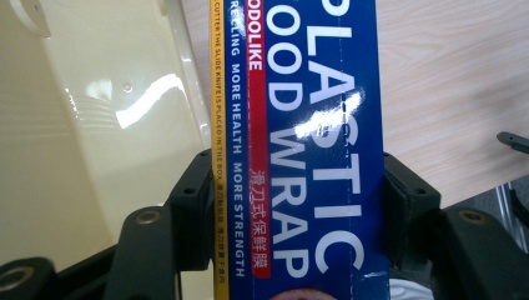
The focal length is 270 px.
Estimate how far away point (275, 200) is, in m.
0.081
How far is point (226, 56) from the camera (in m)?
0.083
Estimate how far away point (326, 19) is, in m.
0.086
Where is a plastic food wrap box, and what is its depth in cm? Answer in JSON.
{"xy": [312, 150], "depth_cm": 8.3}
